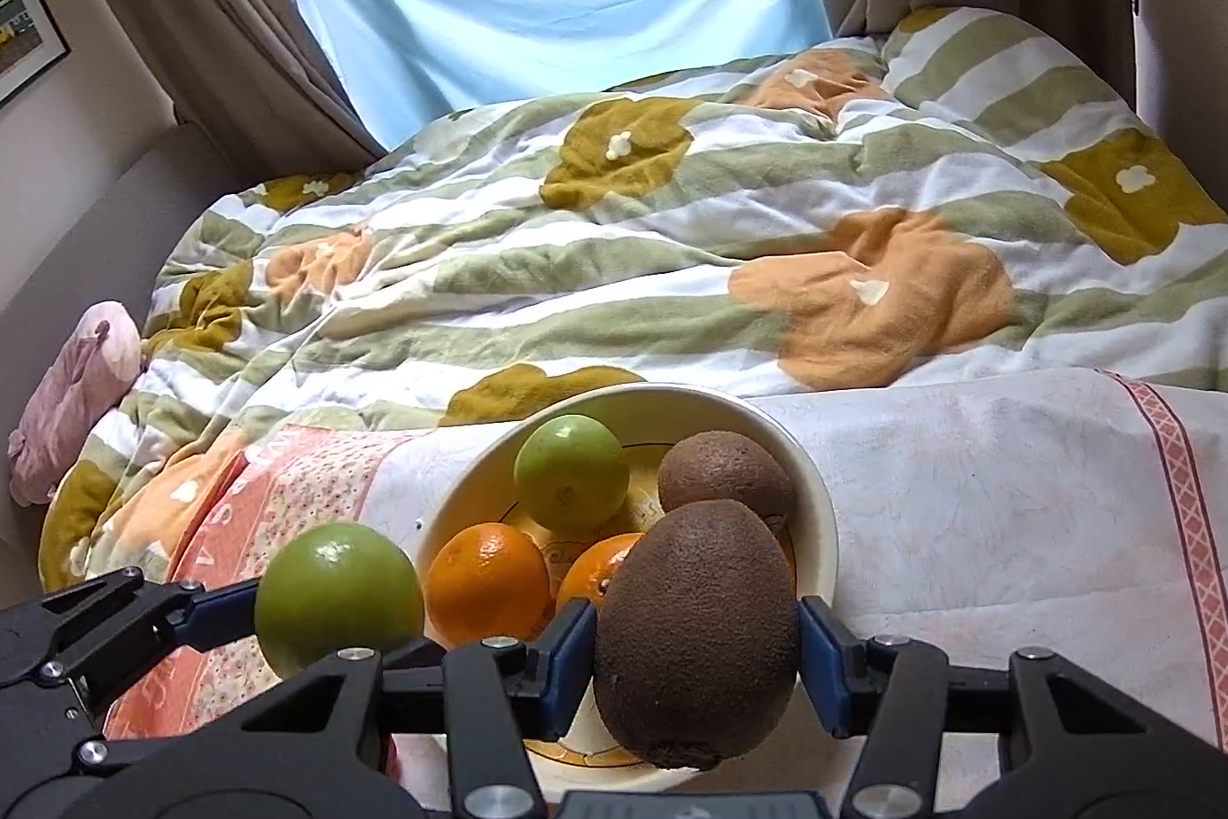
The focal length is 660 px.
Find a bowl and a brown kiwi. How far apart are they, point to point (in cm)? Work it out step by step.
Bowl: at (648, 416), depth ≈ 33.1 cm
Brown kiwi: at (697, 623), depth ≈ 12.1 cm
Gap across the image ≈ 5.5 cm
Depth gap = 33.1 − 12.1 = 21.0 cm
Distance = √(gap across the image² + depth gap²) = √(5.5² + 21.0²) = 21.7 cm
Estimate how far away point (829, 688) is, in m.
0.10
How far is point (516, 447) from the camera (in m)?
0.34
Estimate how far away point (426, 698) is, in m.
0.09
